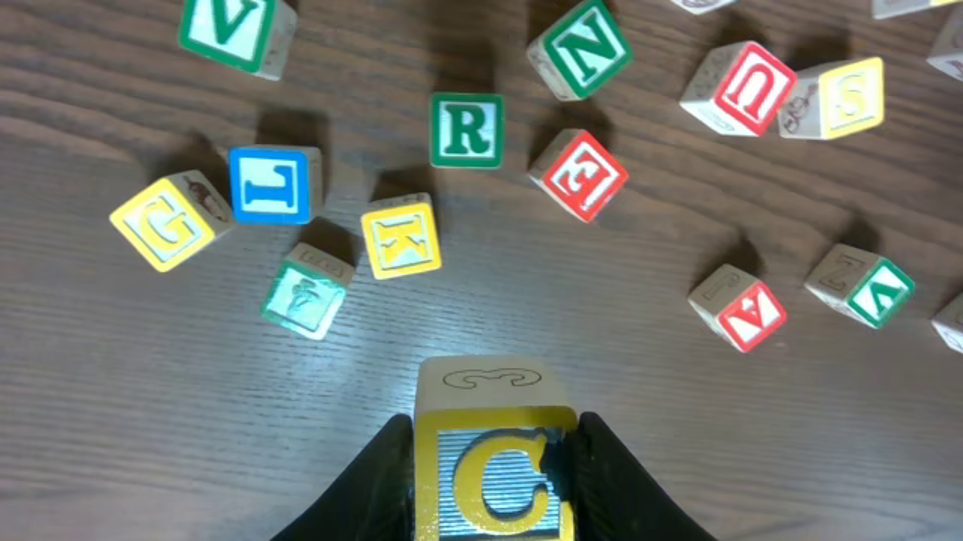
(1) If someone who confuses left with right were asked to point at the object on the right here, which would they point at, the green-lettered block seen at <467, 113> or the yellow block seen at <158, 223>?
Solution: The yellow block
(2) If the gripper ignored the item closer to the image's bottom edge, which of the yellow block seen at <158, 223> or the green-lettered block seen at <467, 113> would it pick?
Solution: The green-lettered block
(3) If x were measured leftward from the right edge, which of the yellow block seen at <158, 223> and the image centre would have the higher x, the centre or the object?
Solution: The object
